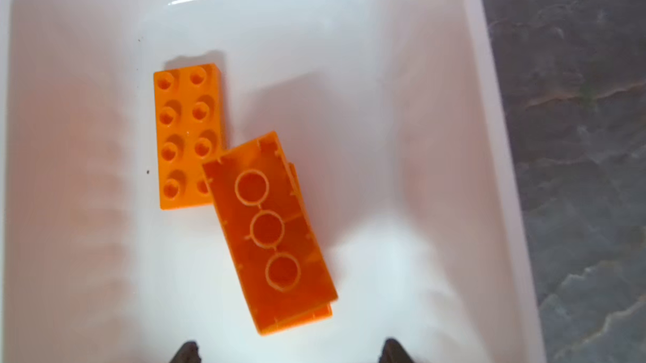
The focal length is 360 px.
Input: Is the orange brick near (186, 89) more than 7 centimetres wide?
[A] Yes
[B] No
Output: B
Input: Which way sideways should the orange brick near (186, 89) move so that it sits halfway across the photo horizontally?
[A] left
[B] right
Output: B
